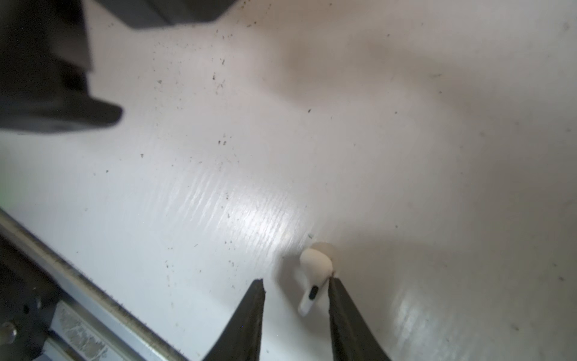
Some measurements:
The metal rail at [93, 293] — how far ahead of the fingertips along the approach axis? No need to be exact. Reply in plain English. Answer: Along the gripper's pointing direction, the metal rail at [93, 293] lies ahead of the fingertips by 26 millimetres.
my fingertips and the loose white earbud at [315, 268], less than 40 millimetres apart? Answer: Yes.
Does the end effector need a leftward or rightward shift to align with the metal rail at [93, 293]? Reply in plain English. Answer: The metal rail at [93, 293] is positioned to the gripper's left.
